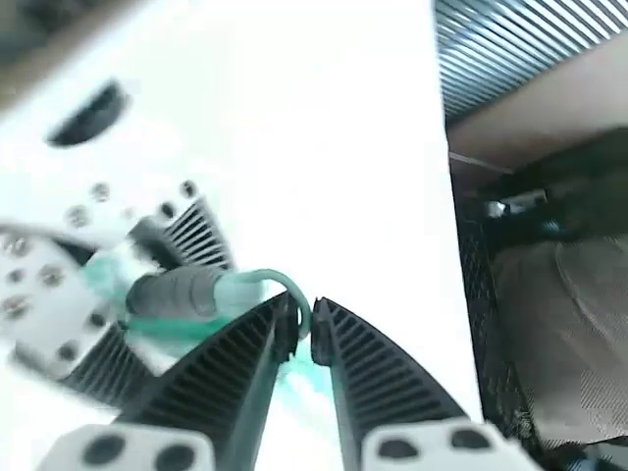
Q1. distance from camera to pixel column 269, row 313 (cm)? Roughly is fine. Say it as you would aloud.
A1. Thirteen centimetres

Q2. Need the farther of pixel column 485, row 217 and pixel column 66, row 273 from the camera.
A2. Pixel column 485, row 217

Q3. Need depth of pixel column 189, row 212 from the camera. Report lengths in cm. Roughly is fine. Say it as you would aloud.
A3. Nineteen centimetres

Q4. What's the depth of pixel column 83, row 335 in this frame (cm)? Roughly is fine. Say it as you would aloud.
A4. Fifteen centimetres

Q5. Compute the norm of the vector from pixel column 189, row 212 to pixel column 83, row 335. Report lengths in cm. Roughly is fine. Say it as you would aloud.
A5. Seven centimetres

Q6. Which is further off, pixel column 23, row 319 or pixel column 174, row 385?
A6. Pixel column 23, row 319

